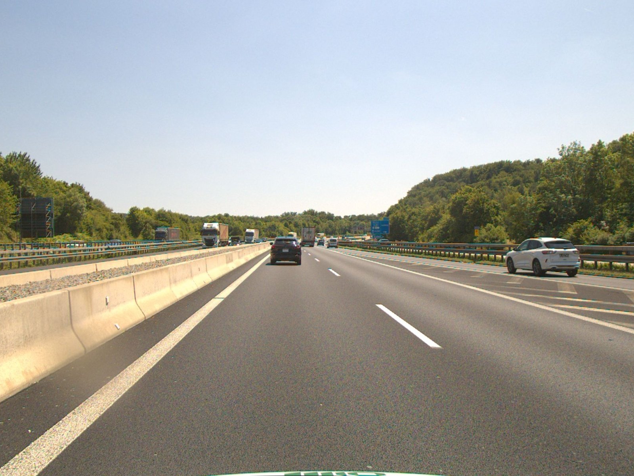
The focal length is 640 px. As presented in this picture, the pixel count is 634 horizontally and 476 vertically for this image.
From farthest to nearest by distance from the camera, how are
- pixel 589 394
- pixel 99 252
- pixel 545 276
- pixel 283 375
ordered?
1. pixel 99 252
2. pixel 545 276
3. pixel 283 375
4. pixel 589 394

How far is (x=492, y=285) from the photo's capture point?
2081cm

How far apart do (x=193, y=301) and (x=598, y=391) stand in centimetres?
1025

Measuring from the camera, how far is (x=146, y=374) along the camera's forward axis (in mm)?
7131

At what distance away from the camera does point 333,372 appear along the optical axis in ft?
24.0

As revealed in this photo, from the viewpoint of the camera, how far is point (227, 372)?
718 cm

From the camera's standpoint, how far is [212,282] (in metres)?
21.4

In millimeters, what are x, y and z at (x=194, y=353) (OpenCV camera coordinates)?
(-1615, 1445, 8390)

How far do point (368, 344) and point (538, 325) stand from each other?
3809mm

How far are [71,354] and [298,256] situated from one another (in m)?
28.0

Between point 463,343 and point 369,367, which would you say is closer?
point 369,367

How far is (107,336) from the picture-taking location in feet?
30.0

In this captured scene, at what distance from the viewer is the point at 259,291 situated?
1822 centimetres

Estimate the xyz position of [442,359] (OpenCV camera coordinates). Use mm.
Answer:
(1590, 1462, 8162)

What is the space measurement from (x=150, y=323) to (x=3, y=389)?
5382mm

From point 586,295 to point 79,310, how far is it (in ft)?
46.4

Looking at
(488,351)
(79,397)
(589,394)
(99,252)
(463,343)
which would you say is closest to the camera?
(79,397)

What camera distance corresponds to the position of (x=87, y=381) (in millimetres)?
6660

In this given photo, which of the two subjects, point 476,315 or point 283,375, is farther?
point 476,315

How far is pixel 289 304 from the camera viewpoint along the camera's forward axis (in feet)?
48.3

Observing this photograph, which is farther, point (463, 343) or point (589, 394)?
point (463, 343)

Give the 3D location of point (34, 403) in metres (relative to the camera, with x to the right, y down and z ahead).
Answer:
(-2.58, 1.43, 5.78)

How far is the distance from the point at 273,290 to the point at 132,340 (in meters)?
8.87
